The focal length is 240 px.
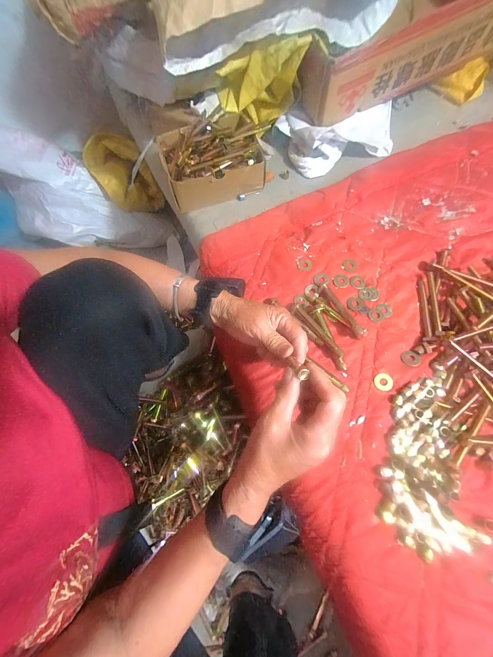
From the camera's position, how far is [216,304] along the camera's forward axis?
323 mm

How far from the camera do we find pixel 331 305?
1.265 feet

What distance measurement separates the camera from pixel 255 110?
517 millimetres

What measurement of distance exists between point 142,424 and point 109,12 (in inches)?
30.57

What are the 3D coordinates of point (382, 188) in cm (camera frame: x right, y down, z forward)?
(25.4, -26.1, 45.8)

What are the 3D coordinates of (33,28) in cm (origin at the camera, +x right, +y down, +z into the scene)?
(-64.0, -90.3, 73.5)

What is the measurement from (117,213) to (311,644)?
1303mm

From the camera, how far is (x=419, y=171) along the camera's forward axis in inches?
18.54

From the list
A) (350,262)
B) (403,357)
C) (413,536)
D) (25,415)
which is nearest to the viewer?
(25,415)

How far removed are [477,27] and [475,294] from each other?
0.498m

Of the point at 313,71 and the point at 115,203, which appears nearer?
the point at 313,71

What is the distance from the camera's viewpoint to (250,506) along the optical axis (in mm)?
222

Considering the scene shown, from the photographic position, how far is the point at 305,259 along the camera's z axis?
0.427 metres

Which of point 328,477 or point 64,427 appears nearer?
point 64,427

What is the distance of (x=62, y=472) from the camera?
240 millimetres

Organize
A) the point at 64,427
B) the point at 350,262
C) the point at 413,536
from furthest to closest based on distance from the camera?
the point at 350,262
the point at 413,536
the point at 64,427

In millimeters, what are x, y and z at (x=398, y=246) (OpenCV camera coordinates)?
(262, -142, 422)

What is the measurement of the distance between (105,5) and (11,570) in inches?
30.30

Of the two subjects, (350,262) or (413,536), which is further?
(350,262)

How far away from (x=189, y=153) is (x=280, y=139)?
0.198m

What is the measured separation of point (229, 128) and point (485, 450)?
2.071ft

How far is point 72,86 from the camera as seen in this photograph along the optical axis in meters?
0.835

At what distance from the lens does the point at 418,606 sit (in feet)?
0.875
